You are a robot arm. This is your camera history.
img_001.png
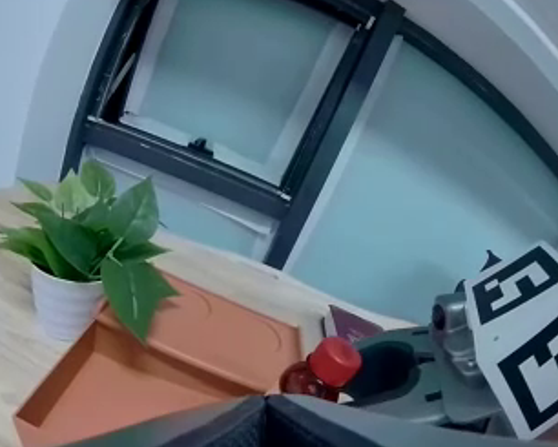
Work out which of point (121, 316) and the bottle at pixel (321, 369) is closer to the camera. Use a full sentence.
Of point (121, 316) and the bottle at pixel (321, 369), the shallower in depth is the bottle at pixel (321, 369).
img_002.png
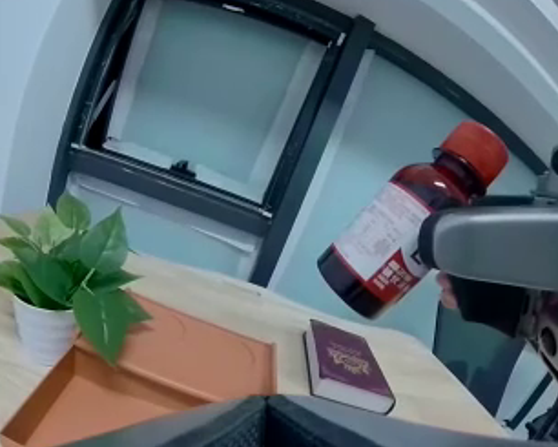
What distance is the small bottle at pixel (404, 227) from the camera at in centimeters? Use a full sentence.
As far as I can tell, the small bottle at pixel (404, 227) is 11.5 centimetres from the camera.
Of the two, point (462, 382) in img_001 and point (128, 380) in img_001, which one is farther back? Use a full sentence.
Of point (462, 382) in img_001 and point (128, 380) in img_001, the one farther from the camera is point (128, 380) in img_001.
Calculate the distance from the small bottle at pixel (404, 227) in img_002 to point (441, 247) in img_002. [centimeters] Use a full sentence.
The small bottle at pixel (404, 227) in img_002 and point (441, 247) in img_002 sit about 2.0 centimetres from each other.
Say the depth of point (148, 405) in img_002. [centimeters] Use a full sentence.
Relative to the camera, point (148, 405) in img_002 sits at a depth of 26.2 centimetres.
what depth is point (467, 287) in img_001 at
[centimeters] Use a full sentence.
The camera sees point (467, 287) in img_001 at a depth of 16.5 centimetres.
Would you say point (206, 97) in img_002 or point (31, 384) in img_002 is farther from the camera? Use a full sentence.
Of point (206, 97) in img_002 and point (31, 384) in img_002, the one farther from the camera is point (206, 97) in img_002.
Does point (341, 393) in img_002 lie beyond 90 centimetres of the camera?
Nope
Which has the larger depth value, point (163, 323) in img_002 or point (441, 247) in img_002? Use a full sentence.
When point (163, 323) in img_002 and point (441, 247) in img_002 are compared by camera distance, the farther is point (163, 323) in img_002.
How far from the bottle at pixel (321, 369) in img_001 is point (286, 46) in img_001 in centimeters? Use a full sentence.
Point (286, 46) in img_001 and the bottle at pixel (321, 369) in img_001 are 122.8 centimetres apart.
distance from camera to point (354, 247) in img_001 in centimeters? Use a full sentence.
Seen from the camera, point (354, 247) in img_001 lies at a depth of 121.4 centimetres.
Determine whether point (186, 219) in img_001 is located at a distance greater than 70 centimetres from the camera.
Yep
